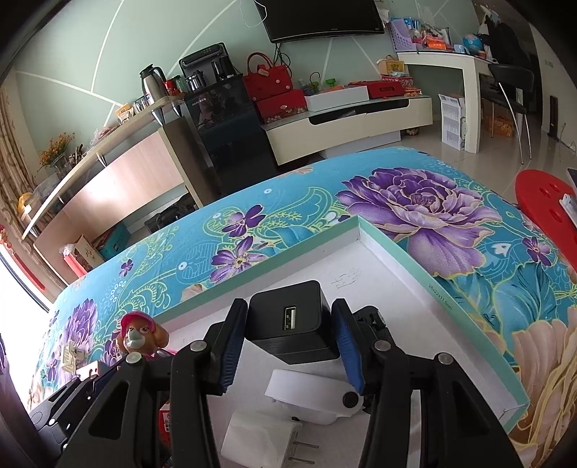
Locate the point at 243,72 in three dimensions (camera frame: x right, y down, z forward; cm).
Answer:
(-27.9, -111.8, 105.8)

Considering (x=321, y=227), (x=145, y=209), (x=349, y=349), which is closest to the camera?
(x=349, y=349)

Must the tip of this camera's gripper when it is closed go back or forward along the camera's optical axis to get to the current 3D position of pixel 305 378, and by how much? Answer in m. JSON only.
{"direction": "back", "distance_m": 0.026}

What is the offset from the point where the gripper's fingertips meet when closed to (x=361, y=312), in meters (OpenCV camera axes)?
(0.053, 0.011, 0.020)

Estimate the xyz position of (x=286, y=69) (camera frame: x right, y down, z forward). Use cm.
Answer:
(-0.8, -111.1, 104.5)

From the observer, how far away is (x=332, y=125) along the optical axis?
45.41 inches

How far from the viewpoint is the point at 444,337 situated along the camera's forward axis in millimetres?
127

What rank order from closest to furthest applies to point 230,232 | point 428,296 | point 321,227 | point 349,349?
point 349,349 → point 428,296 → point 321,227 → point 230,232

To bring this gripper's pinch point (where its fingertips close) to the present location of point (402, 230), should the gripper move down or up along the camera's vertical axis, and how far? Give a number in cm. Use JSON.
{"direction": "up", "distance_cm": 5.6}

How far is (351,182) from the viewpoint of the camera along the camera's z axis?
303 mm

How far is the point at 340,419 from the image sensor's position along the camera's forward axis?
11.3cm

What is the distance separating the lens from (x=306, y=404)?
0.305 feet

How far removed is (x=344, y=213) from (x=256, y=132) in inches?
40.28

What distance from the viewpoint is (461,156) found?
41.40 inches

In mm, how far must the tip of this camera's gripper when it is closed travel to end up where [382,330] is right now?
68

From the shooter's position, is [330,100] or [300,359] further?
[330,100]

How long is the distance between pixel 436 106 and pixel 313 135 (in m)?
1.235

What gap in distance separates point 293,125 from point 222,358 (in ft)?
4.162

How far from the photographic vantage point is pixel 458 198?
0.715 feet

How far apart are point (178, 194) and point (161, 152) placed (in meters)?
0.399

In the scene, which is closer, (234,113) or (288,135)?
(234,113)

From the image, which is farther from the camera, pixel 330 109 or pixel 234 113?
pixel 330 109

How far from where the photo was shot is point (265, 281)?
0.215m

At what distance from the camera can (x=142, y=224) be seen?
1534 millimetres

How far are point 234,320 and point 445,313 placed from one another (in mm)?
147

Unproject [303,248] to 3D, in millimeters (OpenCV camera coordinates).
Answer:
(15, 1, 211)

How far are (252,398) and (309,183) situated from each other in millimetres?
296
